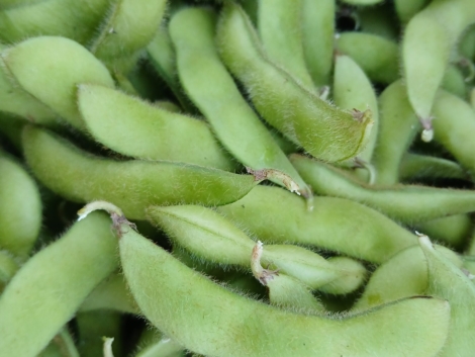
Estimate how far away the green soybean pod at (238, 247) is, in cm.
9.2
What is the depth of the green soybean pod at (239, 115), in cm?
10.7
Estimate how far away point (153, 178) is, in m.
0.09
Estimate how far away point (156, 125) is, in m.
0.10
